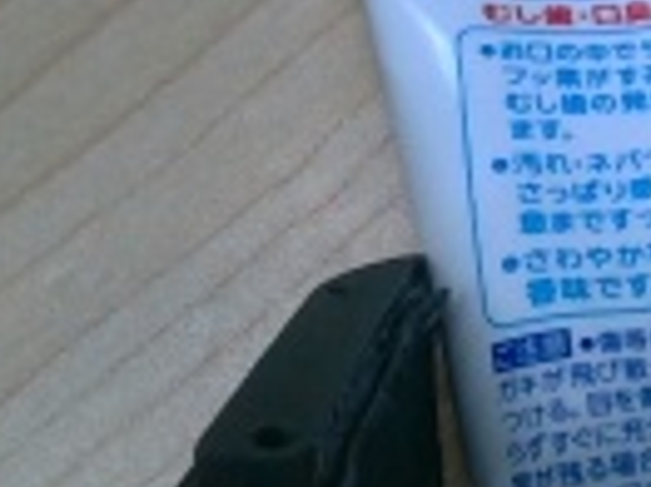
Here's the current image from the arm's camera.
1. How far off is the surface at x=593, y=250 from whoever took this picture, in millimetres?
96mm
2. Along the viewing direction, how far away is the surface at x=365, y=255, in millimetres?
118mm
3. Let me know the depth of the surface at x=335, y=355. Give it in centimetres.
8cm
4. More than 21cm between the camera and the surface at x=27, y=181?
no
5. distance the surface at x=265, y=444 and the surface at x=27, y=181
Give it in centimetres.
6cm
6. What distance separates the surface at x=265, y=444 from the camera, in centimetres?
7cm
